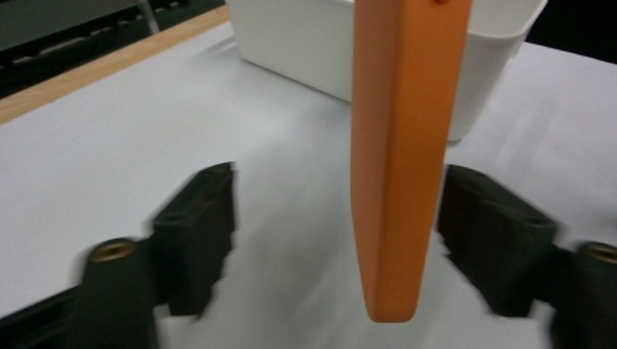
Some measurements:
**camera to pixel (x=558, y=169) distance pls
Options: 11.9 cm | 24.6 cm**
24.6 cm

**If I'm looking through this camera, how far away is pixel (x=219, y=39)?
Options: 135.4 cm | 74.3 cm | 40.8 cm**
40.8 cm

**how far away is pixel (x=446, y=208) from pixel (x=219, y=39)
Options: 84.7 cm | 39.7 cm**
39.7 cm

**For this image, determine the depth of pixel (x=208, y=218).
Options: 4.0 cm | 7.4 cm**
7.4 cm

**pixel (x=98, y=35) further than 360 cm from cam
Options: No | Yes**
No

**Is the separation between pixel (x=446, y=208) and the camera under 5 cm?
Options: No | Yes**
No

